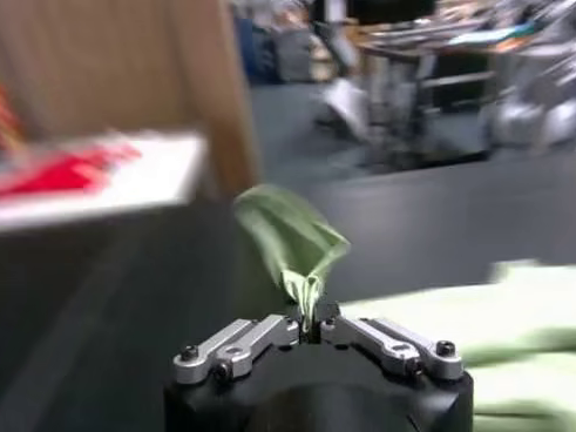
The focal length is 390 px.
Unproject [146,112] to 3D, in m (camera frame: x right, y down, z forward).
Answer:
(-0.492, -0.358, 1.337)

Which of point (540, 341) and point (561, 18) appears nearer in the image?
point (540, 341)

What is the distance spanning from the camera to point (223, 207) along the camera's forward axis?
2.017 ft

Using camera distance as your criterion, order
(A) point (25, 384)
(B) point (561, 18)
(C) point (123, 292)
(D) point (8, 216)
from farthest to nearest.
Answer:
(B) point (561, 18)
(D) point (8, 216)
(C) point (123, 292)
(A) point (25, 384)

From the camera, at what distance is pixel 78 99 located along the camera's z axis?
1270 millimetres

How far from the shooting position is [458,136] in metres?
3.01

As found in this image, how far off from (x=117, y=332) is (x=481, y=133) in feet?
10.57

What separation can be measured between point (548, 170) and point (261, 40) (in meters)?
7.08

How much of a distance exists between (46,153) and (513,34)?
1.86 m

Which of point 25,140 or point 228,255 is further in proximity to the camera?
point 25,140

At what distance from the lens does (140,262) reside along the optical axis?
50.7 cm

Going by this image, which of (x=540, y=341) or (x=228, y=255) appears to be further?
(x=228, y=255)

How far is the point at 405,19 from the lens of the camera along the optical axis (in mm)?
1962

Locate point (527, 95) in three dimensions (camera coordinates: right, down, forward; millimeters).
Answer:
(1720, -861, 2736)

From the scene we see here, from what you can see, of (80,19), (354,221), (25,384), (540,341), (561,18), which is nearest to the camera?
(540,341)

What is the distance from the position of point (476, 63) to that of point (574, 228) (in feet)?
12.08

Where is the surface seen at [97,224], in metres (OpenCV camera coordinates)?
(-0.311, 0.015, 0.630)

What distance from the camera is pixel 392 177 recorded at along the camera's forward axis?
0.62 meters

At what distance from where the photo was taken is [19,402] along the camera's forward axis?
1.106 ft

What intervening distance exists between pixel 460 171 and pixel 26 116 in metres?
1.33

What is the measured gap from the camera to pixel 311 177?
274.3 cm

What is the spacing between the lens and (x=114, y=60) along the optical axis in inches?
49.10

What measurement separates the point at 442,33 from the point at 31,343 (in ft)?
9.23
